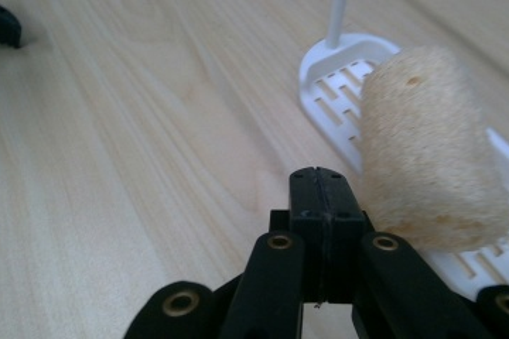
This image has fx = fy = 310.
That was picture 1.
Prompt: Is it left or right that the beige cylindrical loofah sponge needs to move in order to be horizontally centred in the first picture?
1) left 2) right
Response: 1

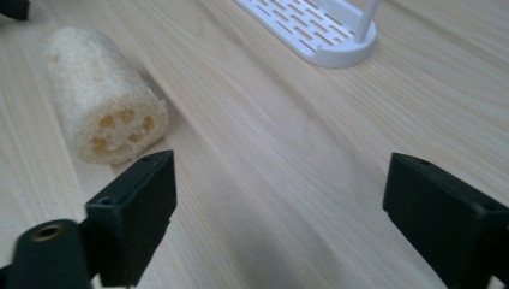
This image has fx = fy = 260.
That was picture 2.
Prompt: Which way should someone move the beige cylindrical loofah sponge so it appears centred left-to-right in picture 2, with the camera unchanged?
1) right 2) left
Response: 1

